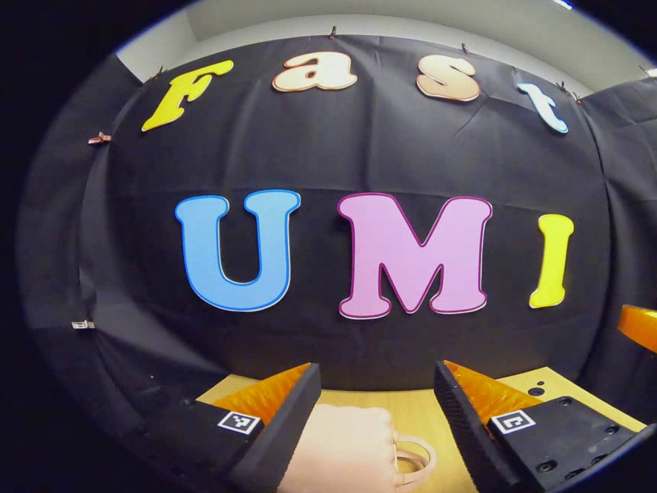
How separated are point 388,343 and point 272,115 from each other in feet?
2.448

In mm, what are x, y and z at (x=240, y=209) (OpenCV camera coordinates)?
(-220, -103, 568)

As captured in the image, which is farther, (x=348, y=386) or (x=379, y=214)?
(x=348, y=386)

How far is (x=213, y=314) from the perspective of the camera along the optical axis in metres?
0.609

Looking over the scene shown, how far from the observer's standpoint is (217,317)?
608mm

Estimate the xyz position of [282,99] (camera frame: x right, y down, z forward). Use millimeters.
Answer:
(-155, -465, 566)

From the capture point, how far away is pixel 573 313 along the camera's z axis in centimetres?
43.4

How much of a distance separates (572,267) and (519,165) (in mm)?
384

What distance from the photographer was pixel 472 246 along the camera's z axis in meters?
0.493

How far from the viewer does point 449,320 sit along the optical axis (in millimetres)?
516

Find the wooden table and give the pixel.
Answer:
(445, 463)

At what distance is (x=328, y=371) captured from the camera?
596mm

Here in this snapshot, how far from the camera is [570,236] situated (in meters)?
0.434

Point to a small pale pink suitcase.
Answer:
(344, 458)

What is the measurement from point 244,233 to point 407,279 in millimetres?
405

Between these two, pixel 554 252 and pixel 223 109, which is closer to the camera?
pixel 554 252

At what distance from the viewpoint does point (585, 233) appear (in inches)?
16.50

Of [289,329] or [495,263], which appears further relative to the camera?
[289,329]

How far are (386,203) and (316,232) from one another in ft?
0.571
